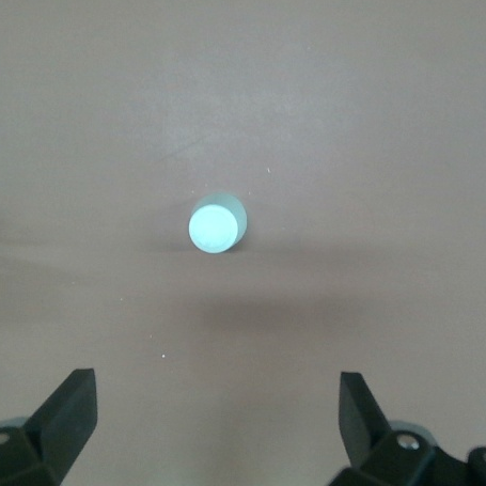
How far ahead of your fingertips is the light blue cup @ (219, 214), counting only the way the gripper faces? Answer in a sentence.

Moving straight along its axis, the tool tip reaches the level of the light blue cup @ (219, 214) after 31.6 cm.

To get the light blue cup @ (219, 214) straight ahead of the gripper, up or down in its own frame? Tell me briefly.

The gripper should go up.

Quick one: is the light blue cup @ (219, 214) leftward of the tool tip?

Yes

